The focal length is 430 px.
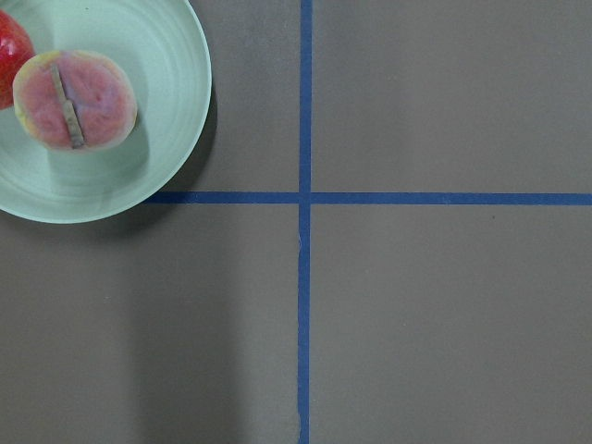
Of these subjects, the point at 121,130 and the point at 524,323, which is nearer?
the point at 121,130

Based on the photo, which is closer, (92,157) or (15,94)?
(15,94)

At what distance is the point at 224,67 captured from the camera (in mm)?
371

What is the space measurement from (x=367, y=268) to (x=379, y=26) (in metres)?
0.214

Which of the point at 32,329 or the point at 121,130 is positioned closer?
the point at 121,130

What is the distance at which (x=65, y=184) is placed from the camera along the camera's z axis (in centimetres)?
35.4

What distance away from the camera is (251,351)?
0.369 m

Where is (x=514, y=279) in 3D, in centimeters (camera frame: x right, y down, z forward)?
(19.3, 5.3, 37.7)

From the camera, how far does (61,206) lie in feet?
1.132

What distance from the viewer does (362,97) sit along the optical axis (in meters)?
0.375

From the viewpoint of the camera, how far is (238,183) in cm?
37.0

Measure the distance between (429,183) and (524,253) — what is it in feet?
0.346

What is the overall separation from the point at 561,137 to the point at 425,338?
21.7cm

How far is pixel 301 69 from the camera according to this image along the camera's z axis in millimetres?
373

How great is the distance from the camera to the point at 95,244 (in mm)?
365

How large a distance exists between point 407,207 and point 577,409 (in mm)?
236

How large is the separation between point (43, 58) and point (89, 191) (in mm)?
107

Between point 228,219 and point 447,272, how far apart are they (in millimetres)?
197

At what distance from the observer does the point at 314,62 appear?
0.374m

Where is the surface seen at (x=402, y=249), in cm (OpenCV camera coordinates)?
(9.4, 2.5, 37.4)

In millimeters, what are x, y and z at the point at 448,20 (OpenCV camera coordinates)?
(135, -177, 378)
